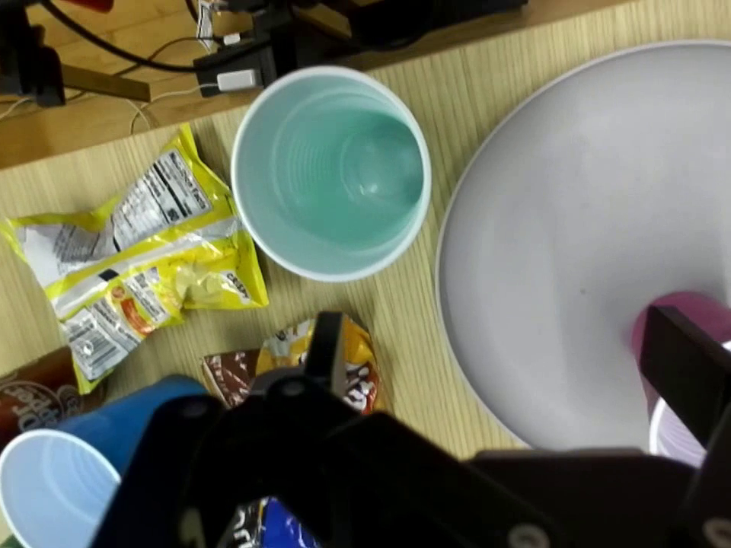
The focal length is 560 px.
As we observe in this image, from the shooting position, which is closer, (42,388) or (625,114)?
(625,114)

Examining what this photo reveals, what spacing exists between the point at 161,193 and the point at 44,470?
0.191 meters

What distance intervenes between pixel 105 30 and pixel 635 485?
143.8 centimetres

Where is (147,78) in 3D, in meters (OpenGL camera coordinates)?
(-0.482, 0.433, -1.258)

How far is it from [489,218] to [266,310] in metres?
0.170

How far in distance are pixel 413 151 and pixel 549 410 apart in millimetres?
193

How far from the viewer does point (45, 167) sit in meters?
0.429

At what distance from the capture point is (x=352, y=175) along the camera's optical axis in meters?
0.369

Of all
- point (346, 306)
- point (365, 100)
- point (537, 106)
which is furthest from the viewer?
point (346, 306)

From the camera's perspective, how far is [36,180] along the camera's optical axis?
0.433 meters

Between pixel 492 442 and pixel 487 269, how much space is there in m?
0.123

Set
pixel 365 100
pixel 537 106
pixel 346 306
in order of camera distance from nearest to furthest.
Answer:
pixel 365 100
pixel 537 106
pixel 346 306

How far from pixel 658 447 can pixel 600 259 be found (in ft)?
0.453

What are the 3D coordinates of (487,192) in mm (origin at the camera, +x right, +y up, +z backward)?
(77, 51, -348)

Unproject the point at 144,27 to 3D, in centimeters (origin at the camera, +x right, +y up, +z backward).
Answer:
(-47.7, 53.5, -122.8)

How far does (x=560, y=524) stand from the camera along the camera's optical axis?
0.259ft

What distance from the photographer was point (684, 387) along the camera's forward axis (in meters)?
0.135

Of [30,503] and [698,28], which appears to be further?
[30,503]

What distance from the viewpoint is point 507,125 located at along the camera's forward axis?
1.109ft

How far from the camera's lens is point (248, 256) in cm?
37.9

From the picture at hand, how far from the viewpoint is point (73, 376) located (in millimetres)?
429

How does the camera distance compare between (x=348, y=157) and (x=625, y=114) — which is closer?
(x=625, y=114)

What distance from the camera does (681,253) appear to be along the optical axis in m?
0.330
